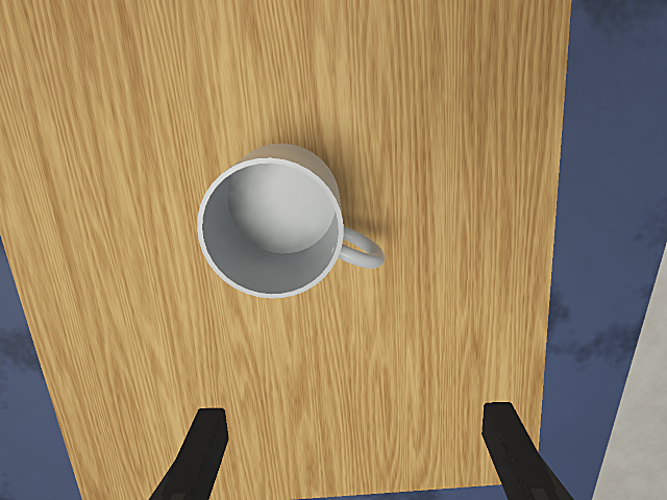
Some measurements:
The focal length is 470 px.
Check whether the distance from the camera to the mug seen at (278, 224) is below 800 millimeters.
yes
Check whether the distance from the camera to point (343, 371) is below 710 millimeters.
yes
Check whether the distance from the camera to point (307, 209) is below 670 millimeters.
yes
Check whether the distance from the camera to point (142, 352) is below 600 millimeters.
yes
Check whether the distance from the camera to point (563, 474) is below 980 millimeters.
yes
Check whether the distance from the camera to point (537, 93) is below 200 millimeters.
no
